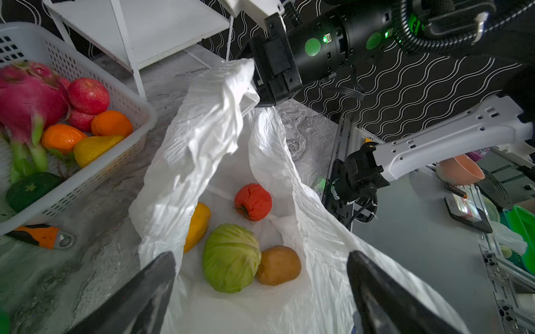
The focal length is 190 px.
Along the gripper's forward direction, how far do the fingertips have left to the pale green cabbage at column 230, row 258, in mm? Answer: ~131 mm.
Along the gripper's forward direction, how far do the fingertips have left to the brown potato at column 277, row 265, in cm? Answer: ~15.1 cm.
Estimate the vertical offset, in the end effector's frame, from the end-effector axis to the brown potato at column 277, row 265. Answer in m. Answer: 0.219 m down.
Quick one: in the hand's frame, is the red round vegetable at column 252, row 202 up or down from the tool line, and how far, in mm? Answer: 158 mm down.
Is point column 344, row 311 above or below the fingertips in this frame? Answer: Below.
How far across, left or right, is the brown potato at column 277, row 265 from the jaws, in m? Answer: 0.029 m right.
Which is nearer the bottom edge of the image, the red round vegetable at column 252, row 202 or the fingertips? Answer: The fingertips.
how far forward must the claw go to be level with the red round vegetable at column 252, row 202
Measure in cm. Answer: ~23.5 cm.
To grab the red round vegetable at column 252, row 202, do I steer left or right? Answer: Left.
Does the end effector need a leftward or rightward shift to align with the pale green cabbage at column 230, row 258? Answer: Left.
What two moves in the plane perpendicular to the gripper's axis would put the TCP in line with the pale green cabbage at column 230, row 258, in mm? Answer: 48 mm left; 174 mm down.
